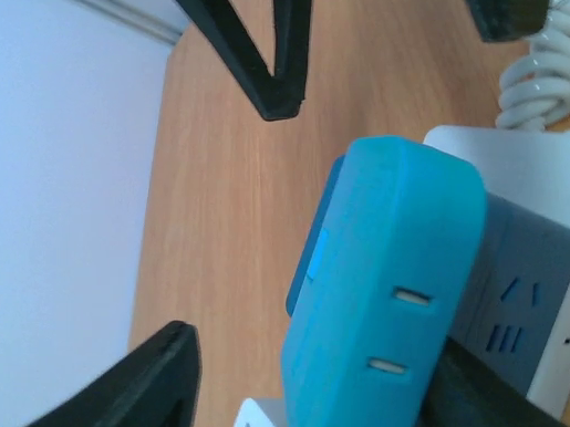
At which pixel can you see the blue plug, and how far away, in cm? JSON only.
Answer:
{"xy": [382, 297], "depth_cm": 7.3}

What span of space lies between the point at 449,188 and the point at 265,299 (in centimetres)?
26.8

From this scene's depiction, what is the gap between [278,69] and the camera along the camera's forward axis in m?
0.156

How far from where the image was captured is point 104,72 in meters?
0.689

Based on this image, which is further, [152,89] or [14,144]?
[152,89]

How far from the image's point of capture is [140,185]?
65.9cm

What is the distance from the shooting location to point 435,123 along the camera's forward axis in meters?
0.230

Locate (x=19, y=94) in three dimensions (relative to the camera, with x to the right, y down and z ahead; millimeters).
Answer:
(-363, -163, 594)

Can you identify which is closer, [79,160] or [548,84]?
[548,84]

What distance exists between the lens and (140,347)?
0.080 m

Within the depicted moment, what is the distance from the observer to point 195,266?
44.8cm

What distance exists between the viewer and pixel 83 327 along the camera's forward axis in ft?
1.787

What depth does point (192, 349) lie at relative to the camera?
9.4 cm

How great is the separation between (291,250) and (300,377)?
0.221m

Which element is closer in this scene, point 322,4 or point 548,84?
point 548,84

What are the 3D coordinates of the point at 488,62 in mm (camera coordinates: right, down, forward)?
(103, -76, 210)

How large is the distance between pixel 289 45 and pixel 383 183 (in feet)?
0.317

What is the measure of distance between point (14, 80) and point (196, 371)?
647 millimetres
